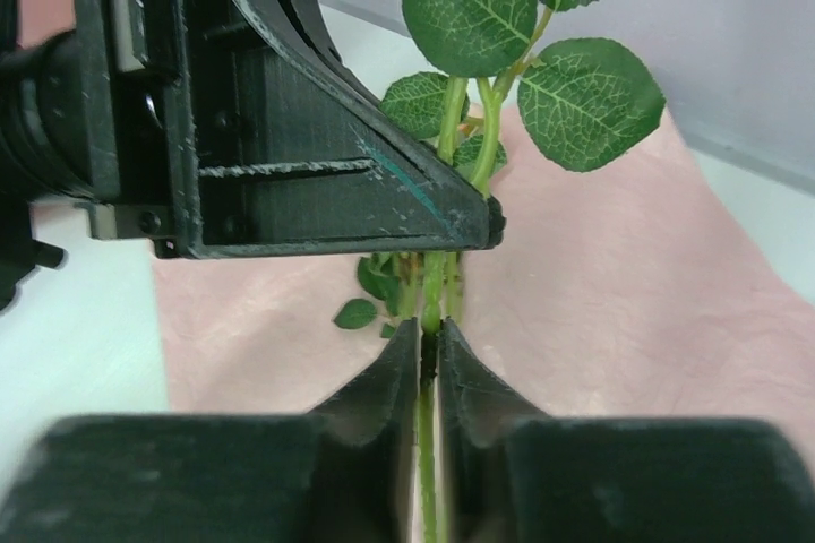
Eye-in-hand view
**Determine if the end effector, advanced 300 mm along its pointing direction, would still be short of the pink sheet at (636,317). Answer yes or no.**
No.

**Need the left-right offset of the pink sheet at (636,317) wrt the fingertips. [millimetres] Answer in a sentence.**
Measured sideways from the fingers, the position of the pink sheet at (636,317) is 177 mm right.

